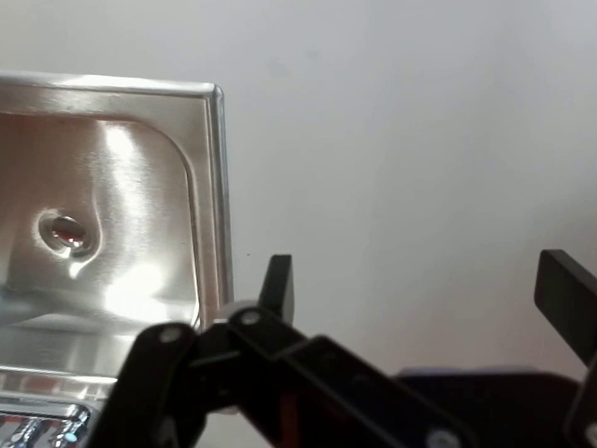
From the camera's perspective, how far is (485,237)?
36.6 centimetres

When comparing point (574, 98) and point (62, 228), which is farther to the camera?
point (62, 228)

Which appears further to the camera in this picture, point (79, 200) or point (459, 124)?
point (79, 200)

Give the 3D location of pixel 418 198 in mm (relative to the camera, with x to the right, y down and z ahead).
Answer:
(96, -21, 360)

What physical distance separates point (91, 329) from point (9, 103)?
0.265 metres

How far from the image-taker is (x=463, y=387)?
0.299 ft

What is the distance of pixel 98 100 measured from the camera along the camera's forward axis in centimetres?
36.2

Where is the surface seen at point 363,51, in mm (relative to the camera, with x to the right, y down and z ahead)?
(46, -121, 318)

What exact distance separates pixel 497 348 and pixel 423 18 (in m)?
0.295

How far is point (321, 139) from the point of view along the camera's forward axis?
0.351 metres

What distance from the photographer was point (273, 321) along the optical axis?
0.379ft

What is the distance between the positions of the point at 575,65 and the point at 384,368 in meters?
0.307

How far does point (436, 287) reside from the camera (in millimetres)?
394

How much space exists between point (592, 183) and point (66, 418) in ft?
1.881

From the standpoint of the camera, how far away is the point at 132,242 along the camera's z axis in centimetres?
46.2

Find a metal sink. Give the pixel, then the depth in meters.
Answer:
[210, 187], 0.376 meters

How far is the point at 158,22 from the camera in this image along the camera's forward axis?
0.332 m

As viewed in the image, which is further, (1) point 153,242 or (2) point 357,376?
(1) point 153,242
